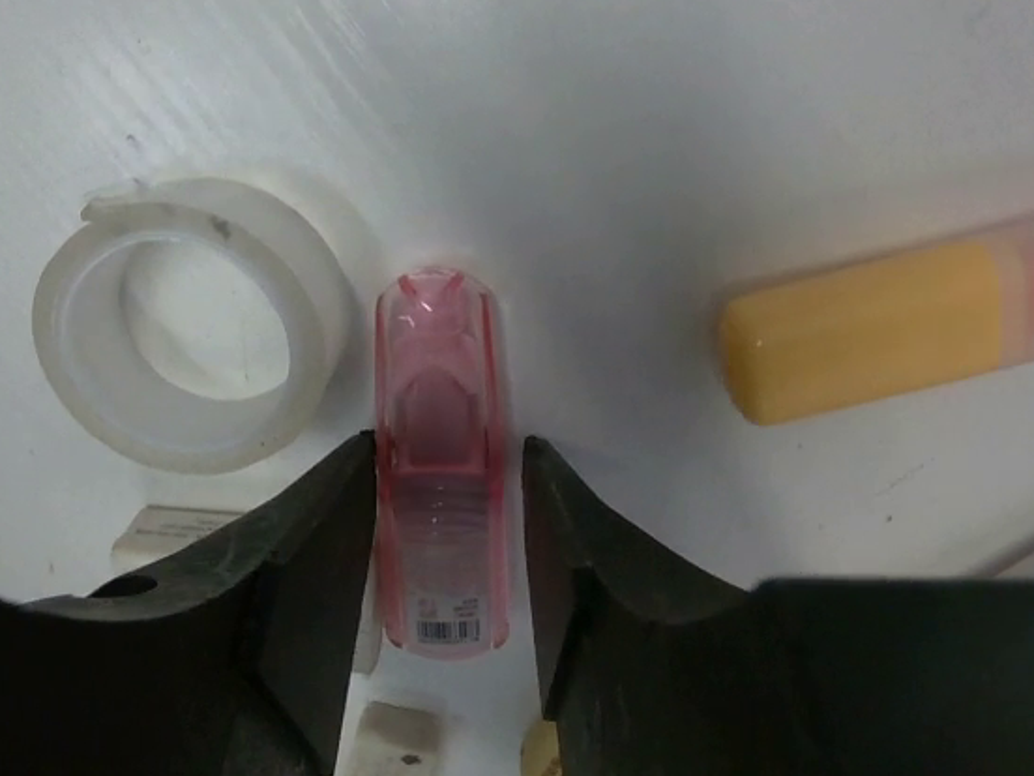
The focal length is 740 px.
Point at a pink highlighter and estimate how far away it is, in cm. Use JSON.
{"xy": [441, 422], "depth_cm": 13.2}
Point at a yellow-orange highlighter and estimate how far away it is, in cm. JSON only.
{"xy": [915, 319], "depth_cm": 11.6}
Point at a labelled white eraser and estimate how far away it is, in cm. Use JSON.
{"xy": [398, 741], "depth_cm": 17.4}
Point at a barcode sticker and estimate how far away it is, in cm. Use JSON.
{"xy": [431, 632], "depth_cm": 14.7}
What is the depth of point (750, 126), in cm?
12.0
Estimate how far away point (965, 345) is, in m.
0.117
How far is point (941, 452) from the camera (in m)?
0.143
